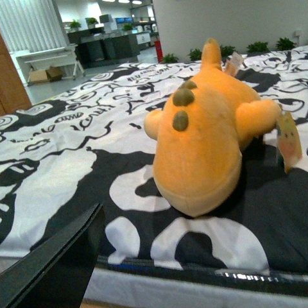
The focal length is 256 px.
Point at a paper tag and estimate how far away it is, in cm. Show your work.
Pixel: (289, 137)
Edges: (282, 112), (292, 166)
Size in pixels = √((292 - 282)² + (166 - 112)²) = 55 px
Actual size ≈ 7.2 cm
Distance = focal length · actual size / size in pixels = 256 · 7.2 / 55 = 33.5 cm
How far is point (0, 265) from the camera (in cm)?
33.4
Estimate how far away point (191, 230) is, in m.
0.27
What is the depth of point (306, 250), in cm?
22.2
